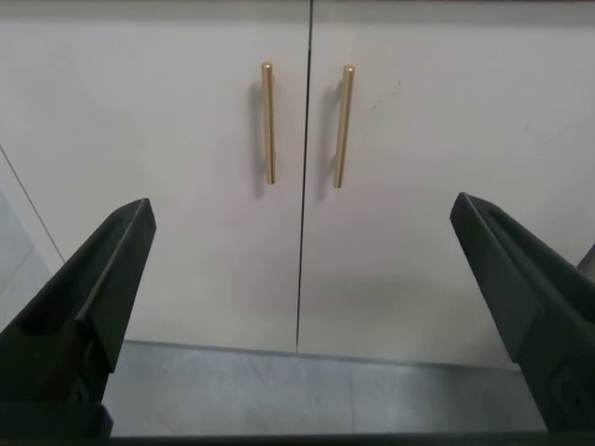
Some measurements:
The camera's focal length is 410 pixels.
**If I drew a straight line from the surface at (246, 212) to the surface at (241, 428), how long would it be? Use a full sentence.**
A straight line from the surface at (246, 212) to the surface at (241, 428) would be 46.5 centimetres long.

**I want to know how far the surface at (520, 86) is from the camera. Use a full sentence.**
The estimated depth of the surface at (520, 86) from the camera is 39.6 centimetres.

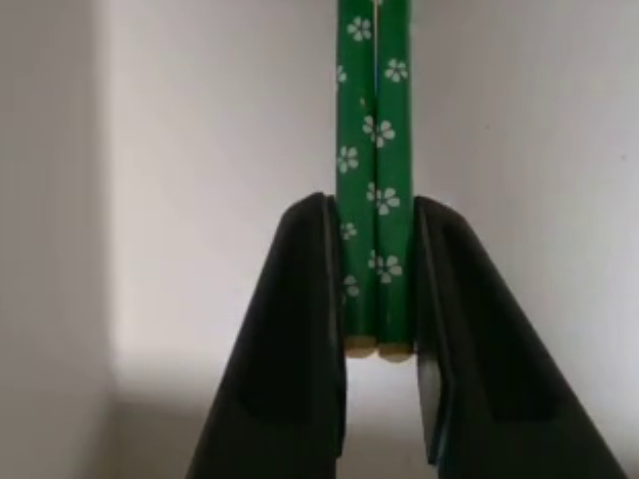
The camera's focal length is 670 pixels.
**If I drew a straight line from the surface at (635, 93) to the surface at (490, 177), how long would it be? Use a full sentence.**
A straight line from the surface at (635, 93) to the surface at (490, 177) would be 5.4 centimetres long.

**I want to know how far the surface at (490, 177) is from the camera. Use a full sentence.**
The estimated depth of the surface at (490, 177) from the camera is 24.0 centimetres.

